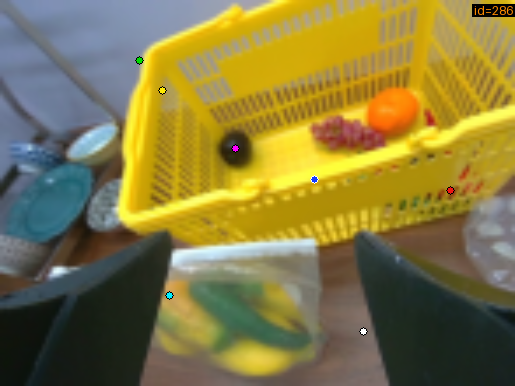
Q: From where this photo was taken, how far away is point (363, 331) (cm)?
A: Roughly 41.3 centimeters.
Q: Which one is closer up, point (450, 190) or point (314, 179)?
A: Going with point (314, 179).
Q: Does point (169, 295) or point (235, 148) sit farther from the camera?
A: The farther one is point (235, 148).
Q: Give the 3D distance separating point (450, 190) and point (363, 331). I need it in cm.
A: About 20.9 centimeters apart.
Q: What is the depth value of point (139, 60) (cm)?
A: Close to 69.1 centimeters.
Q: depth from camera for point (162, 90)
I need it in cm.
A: I'd say 46.5 centimeters.
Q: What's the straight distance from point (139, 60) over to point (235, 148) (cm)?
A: I'd say 33.0 centimeters.
